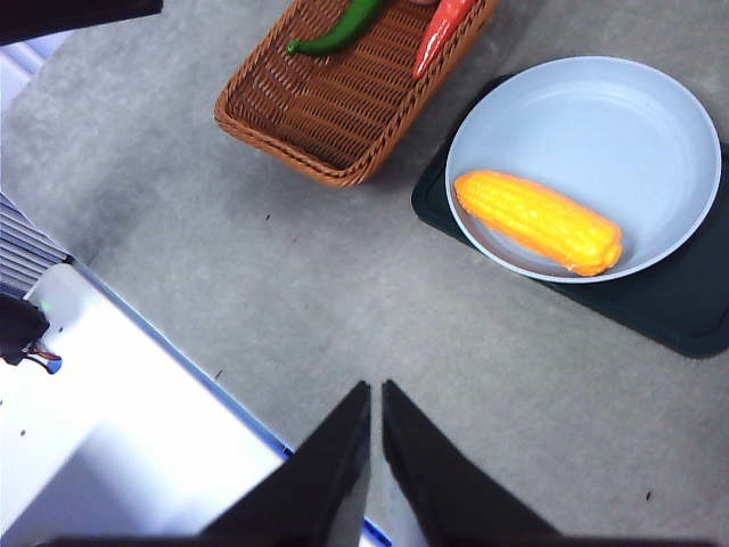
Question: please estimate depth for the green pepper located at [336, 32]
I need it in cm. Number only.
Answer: 53

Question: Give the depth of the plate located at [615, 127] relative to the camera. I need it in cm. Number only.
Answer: 43

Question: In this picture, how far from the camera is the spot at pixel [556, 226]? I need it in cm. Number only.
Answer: 37

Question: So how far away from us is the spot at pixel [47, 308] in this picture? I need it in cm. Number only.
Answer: 56

